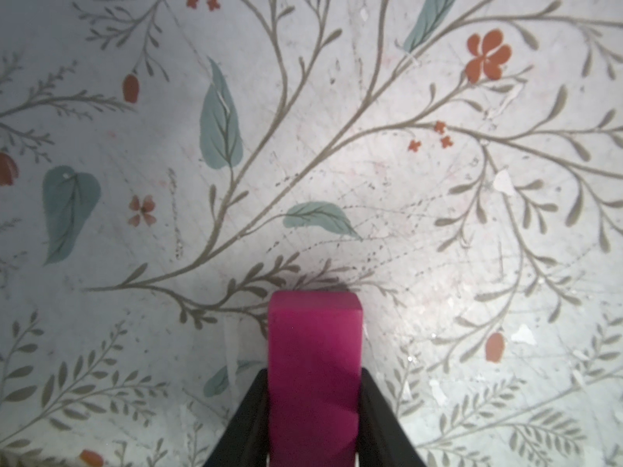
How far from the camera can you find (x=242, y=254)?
92 millimetres

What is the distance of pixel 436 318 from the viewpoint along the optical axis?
95 millimetres

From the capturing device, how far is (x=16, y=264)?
3.64 inches

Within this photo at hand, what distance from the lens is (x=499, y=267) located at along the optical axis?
0.306ft

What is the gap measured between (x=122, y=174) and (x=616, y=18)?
0.556 ft

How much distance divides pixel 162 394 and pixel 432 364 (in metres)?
0.10

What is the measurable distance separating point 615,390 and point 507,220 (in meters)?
0.07

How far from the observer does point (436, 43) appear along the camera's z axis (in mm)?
85

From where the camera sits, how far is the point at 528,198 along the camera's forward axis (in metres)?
0.09

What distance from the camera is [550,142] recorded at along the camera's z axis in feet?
0.29

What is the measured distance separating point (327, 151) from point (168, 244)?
0.207 ft

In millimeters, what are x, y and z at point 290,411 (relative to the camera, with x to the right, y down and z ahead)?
(-6, 51, 80)

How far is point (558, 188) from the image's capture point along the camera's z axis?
3.56 inches

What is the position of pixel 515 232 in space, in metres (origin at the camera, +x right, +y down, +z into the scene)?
(0.072, 0.000, 0.092)
